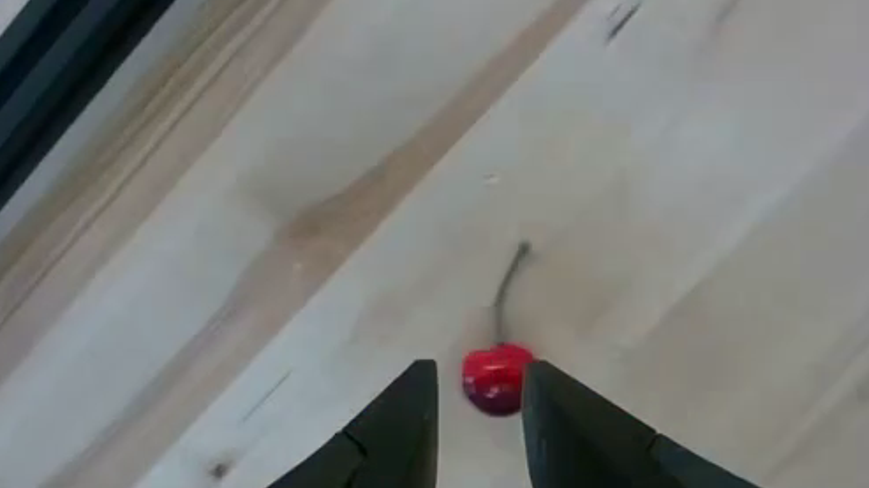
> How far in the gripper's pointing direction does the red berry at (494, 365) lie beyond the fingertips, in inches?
2.6
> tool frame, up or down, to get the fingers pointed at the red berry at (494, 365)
down
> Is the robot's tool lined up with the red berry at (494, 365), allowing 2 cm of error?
no
